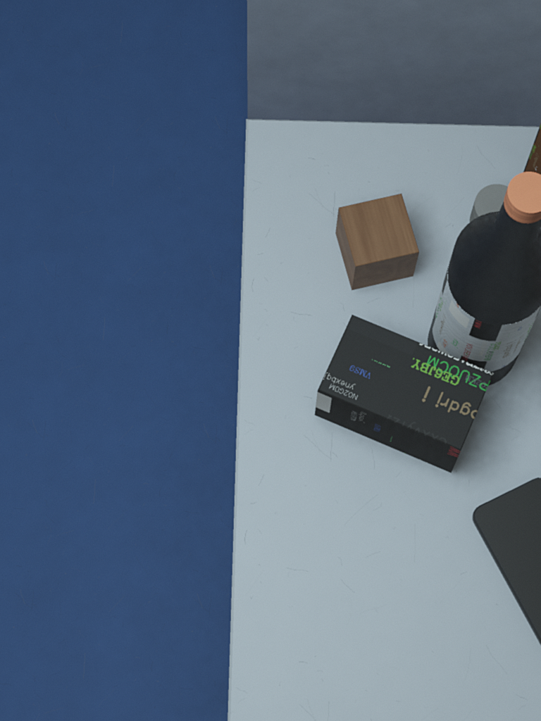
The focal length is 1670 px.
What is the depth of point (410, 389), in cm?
130.2
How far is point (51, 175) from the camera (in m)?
2.285
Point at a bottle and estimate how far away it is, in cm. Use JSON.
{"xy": [493, 283], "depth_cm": 118.4}
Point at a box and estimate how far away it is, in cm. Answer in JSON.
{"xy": [401, 393], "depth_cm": 130.1}
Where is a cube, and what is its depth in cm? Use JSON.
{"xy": [376, 241], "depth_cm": 135.8}
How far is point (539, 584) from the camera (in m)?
1.314
